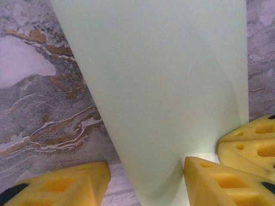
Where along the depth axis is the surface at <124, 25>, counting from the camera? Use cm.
Close to 6.9 cm.
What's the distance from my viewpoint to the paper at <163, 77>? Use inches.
It's roughly 3.3 in from the lens.
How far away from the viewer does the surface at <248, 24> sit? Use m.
It's 0.093 m away.
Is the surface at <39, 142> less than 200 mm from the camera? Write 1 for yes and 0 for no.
1
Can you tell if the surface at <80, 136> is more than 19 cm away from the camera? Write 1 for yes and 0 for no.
0
